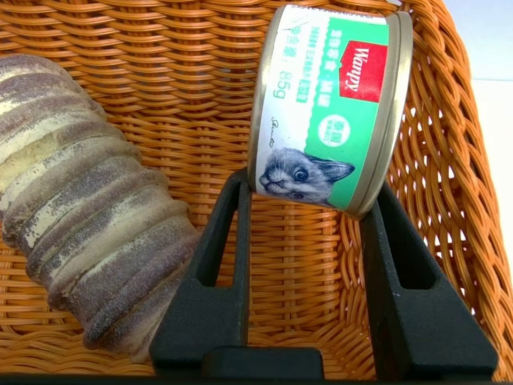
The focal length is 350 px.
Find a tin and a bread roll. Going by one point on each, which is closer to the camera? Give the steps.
Tin: at (327, 106), depth: about 9.9 cm
Bread roll: at (65, 208), depth: about 14.3 cm
Compare the depths: 9.9 < 14.3
Answer: tin
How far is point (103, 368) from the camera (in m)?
0.136
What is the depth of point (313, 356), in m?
0.065
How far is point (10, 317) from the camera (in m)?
0.169
